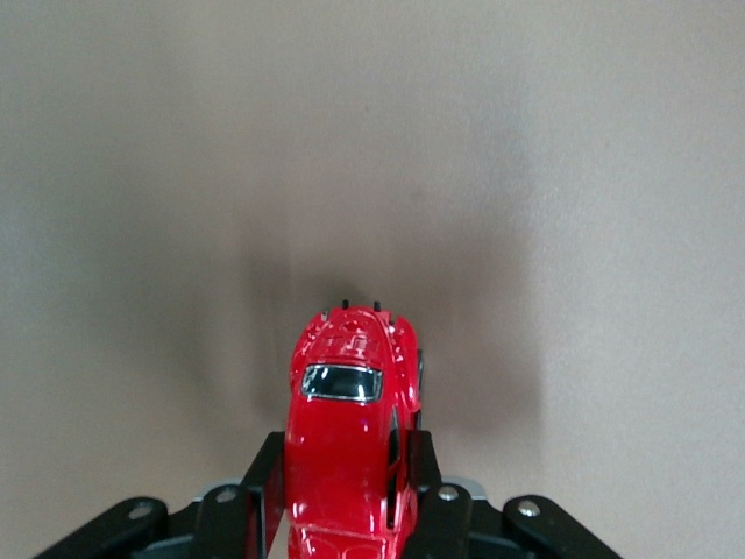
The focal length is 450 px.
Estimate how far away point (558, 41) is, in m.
0.14
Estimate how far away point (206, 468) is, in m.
0.19
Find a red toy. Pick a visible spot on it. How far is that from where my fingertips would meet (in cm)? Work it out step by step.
Where the fingertips would meet: pixel (347, 455), depth ≈ 16.4 cm
Red toy: pixel (355, 369), depth ≈ 13.2 cm
Ahead = object depth - fingertip depth = 13.2 - 16.4 = -3.2 cm
Right of the fingertips ≈ 0.4 cm
Down from the fingertips ≈ -3.7 cm
Distance = sqrt(ahead^2 + right^2 + down^2) = sqrt((-3.2)^2 + 0.4^2 + (-3.7)^2) = 4.9 cm
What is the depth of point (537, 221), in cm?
15.1
